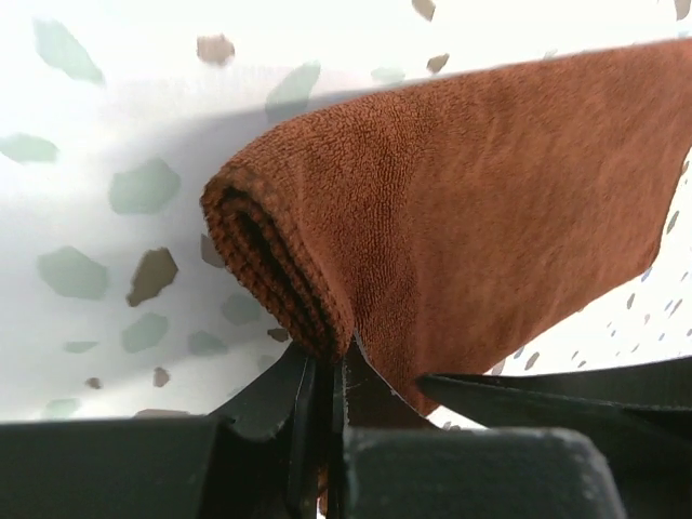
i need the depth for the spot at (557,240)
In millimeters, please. 236
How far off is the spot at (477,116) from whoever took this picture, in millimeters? 163
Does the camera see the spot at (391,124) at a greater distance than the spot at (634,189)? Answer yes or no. No.
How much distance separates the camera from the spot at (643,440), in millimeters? 126
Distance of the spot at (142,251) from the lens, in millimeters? 124
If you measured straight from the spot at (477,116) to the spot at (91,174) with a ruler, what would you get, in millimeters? 133
